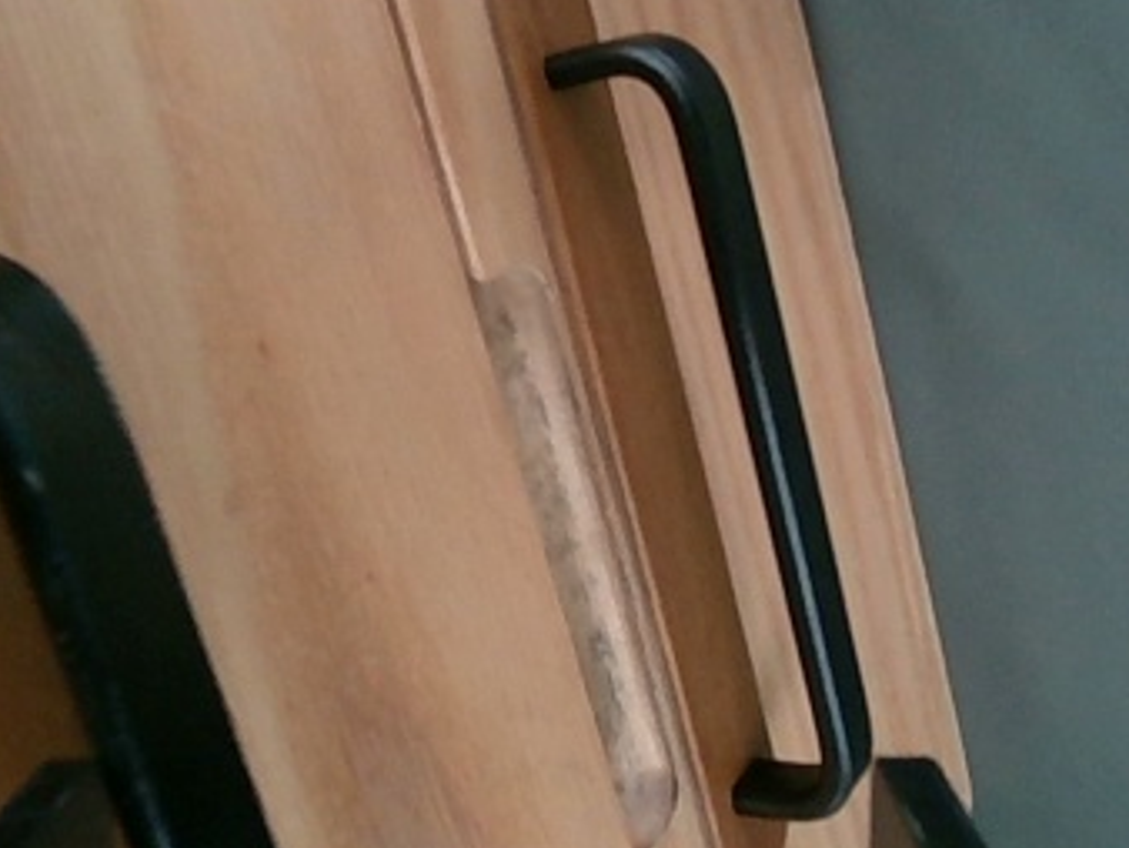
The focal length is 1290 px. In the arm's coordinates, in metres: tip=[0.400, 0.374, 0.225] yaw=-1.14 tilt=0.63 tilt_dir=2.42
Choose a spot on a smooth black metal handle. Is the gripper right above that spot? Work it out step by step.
Smooth black metal handle: pixel (793, 789)
Where the gripper would land: (1027, 254)
Offset right in the picture ≈ -0.007 m
Offset up in the picture ≈ -0.086 m
Picture right, in the arm's axes = (cos(yaw), sin(yaw)) = (cos(-1.14), sin(-1.14)) = (0.418, -0.909)
Picture up, in the arm's axes = (-sin(yaw), cos(yaw)) = (0.909, 0.418)
Move = offset right × picture right + offset up × picture up = -0.007 × (0.418, -0.909) + (-0.086) × (0.909, 0.418) = (-0.081, -0.030) m
Goal = tip + move = (0.400, 0.374) + (-0.081, -0.030) = (0.319, 0.344) m
Length of the move = √((-0.081)² + (-0.030)²) = 0.086 m
Lined up (within 0.02 m)? 0.086 ≥ 0.02, so no
